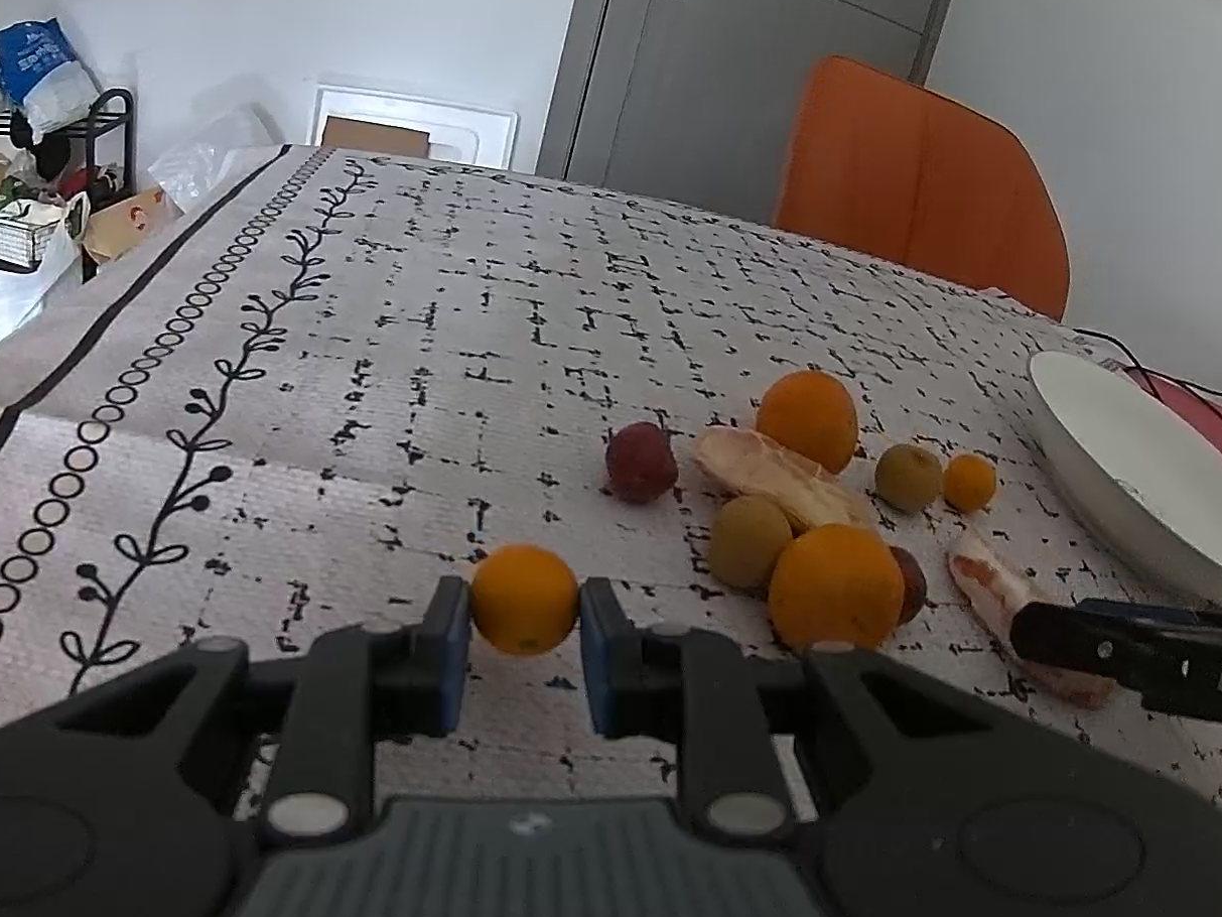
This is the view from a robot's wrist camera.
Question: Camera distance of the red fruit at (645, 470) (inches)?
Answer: 9.2

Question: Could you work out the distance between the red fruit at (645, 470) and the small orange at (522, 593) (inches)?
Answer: 3.8

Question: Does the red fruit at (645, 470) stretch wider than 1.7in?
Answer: no

